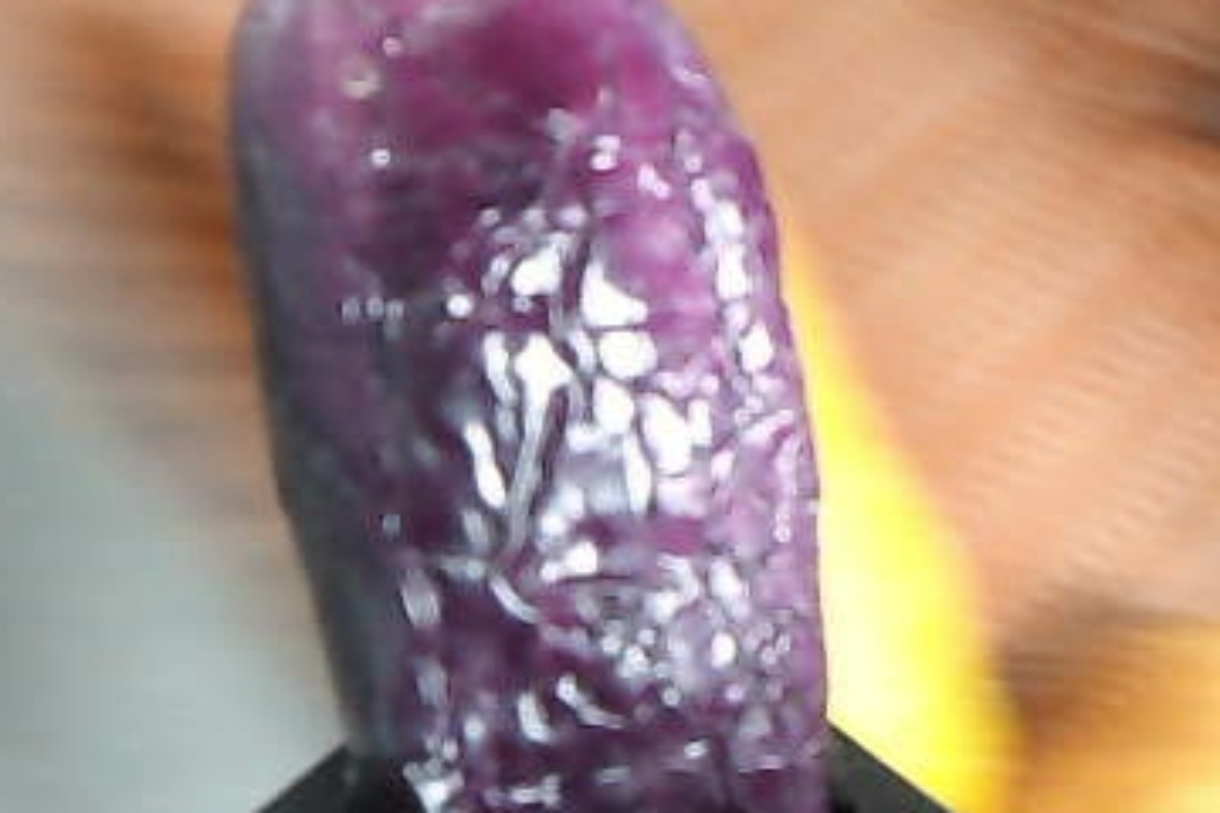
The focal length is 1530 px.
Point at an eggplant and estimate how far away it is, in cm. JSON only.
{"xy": [540, 496], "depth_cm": 10.9}
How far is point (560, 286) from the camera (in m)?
0.107
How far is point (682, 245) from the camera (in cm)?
11.0
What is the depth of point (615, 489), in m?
0.110
